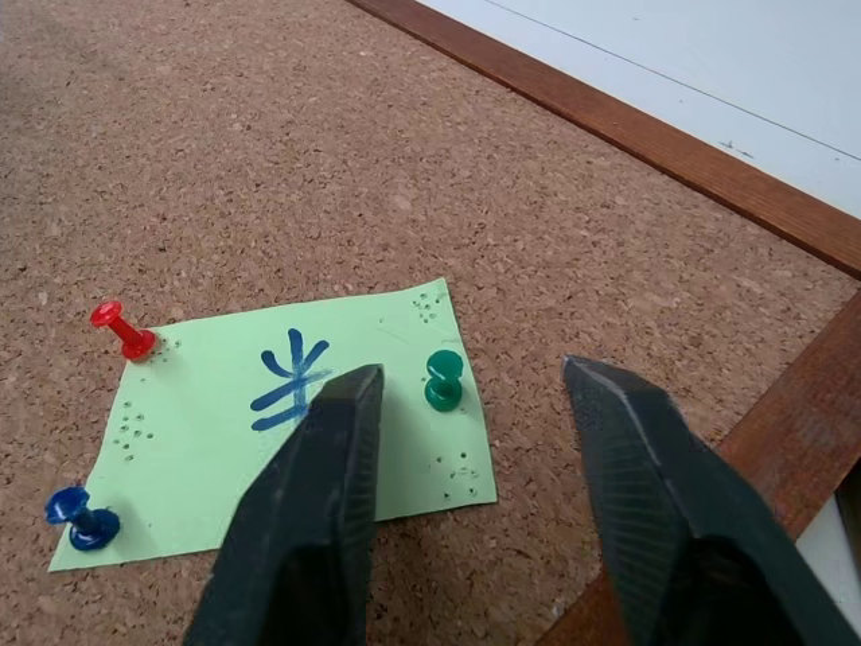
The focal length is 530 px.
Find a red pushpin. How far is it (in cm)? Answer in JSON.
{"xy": [125, 330], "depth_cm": 11.2}
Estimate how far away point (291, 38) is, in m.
0.202
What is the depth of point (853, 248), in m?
0.125
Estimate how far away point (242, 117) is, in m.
0.171
